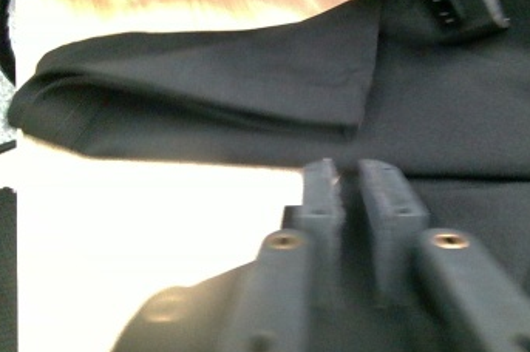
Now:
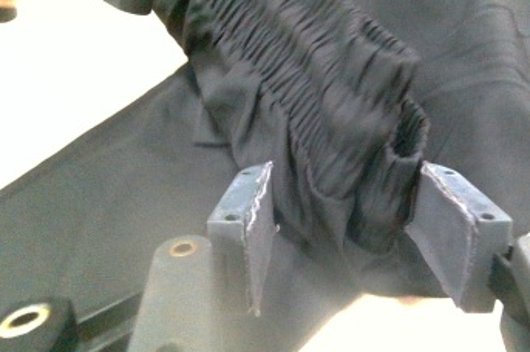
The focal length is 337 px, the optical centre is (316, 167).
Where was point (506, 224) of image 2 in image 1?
on the gripper
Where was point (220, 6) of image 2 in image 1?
out of view
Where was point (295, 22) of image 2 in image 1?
out of view
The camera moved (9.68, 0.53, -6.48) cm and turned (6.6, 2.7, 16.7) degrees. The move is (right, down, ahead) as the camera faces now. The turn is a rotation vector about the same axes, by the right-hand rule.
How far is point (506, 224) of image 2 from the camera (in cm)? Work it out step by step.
Match in image 1: it moves with the camera, so can't triangulate
Depth ≈ 6.9 cm
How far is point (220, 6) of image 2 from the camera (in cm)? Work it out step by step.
Match in image 1: out of view, so can't triangulate
Depth ≈ 15.7 cm
